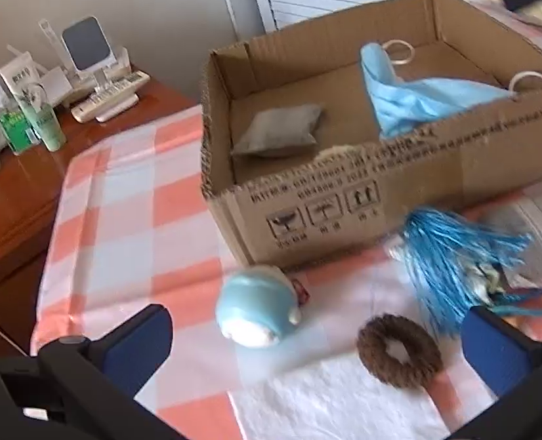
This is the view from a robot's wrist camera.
Operator: From the camera's point of view, how much farther is the surface at 389,280 than the surface at 517,359, in inches?
Robot: Relative to the surface at 517,359, the surface at 389,280 is further back by 8 inches.
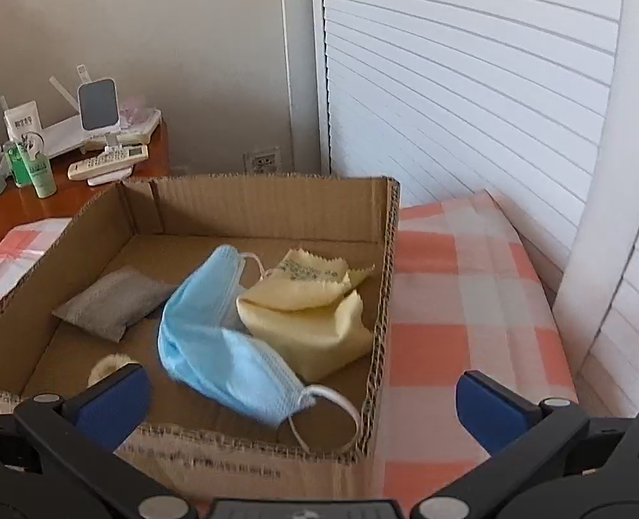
Operator: From the camera's point of view, how much farther is the surface at 489,369 than the surface at 157,436, in inches?
Robot: Relative to the surface at 157,436, the surface at 489,369 is further back by 5 inches.
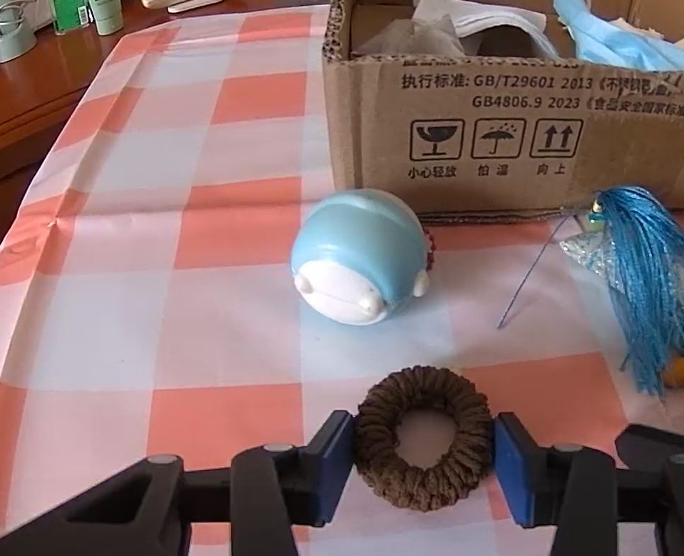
Operator: From the camera's point of view, how much farther is the surface at 583,183 than the surface at 98,539, in inches?
Robot: Relative to the surface at 98,539, the surface at 583,183 is further back by 6 inches.
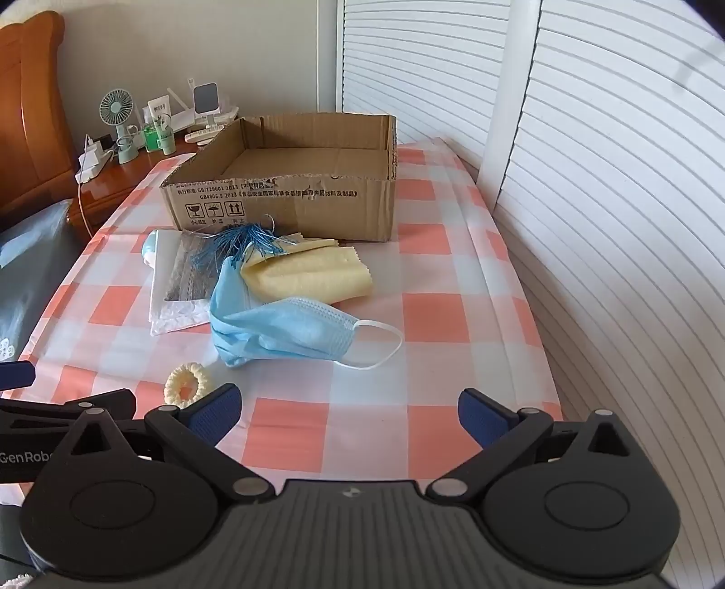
Operator: From the camera's point of view, how much farther is the surface at 177,204 than the surface at 264,443, in inches?
Robot: Relative to the surface at 264,443, the surface at 177,204 is further back by 4 inches.
